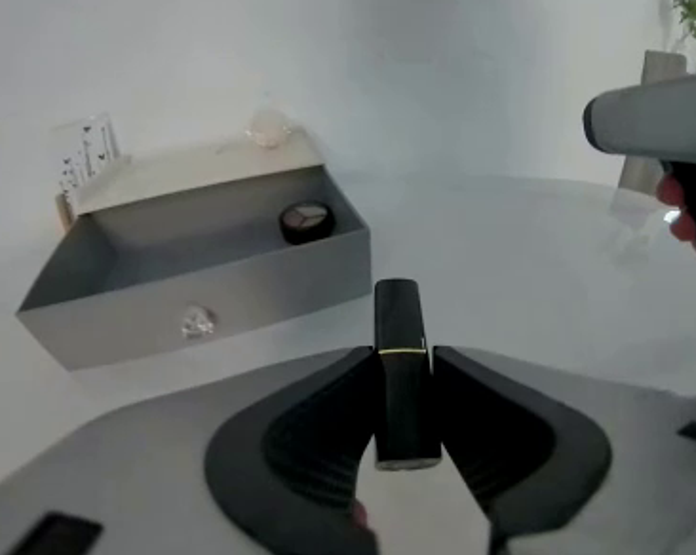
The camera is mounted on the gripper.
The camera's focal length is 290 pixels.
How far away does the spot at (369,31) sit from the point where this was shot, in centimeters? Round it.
29
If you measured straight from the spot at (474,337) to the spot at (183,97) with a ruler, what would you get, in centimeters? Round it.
39
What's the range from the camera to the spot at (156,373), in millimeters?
176
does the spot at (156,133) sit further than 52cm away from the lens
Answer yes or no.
no
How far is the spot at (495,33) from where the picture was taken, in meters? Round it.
0.31
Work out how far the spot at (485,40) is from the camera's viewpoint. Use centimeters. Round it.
32
